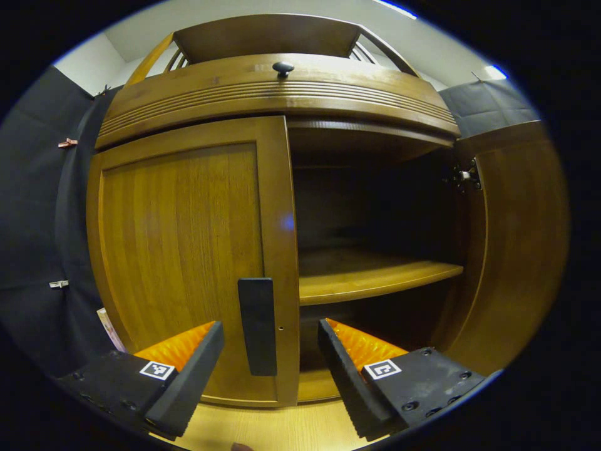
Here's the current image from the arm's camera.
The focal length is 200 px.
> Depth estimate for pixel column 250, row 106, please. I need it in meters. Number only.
0.187
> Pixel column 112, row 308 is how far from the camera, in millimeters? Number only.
162
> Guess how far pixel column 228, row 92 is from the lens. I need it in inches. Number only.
7.3
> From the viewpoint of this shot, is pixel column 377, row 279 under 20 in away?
Yep.
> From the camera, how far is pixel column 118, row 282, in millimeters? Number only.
168
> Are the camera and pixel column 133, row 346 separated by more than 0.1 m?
Yep.
